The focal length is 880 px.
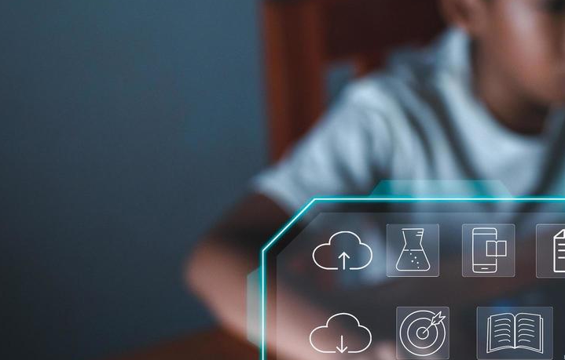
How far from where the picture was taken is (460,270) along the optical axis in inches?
22.5

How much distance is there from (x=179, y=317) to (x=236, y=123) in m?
0.27

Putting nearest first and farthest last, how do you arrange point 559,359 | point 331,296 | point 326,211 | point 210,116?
point 559,359
point 331,296
point 326,211
point 210,116

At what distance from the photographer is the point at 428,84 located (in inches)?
32.7

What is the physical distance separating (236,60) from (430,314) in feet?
1.76

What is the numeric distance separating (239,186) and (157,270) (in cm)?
14

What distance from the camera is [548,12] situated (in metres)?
0.72

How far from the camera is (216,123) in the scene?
3.33 feet

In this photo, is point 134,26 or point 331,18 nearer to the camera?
point 331,18

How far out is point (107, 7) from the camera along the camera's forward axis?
909 millimetres

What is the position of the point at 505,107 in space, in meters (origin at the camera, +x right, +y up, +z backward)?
(0.22, 0.07, -0.84)

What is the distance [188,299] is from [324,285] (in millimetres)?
543

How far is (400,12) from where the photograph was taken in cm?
80

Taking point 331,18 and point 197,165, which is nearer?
point 331,18

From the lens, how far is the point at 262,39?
78 centimetres

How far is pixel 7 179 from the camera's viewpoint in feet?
3.07

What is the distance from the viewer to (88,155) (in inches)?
38.0

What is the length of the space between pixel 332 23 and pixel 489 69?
168mm

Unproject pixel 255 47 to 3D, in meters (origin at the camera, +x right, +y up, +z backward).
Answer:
(-0.03, 0.15, -1.00)

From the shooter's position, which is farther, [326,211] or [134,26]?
[134,26]

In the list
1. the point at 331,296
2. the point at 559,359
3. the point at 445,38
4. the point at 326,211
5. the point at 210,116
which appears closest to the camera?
the point at 559,359

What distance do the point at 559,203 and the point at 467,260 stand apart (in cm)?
35

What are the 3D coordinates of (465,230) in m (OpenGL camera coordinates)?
(0.16, -0.04, -0.77)
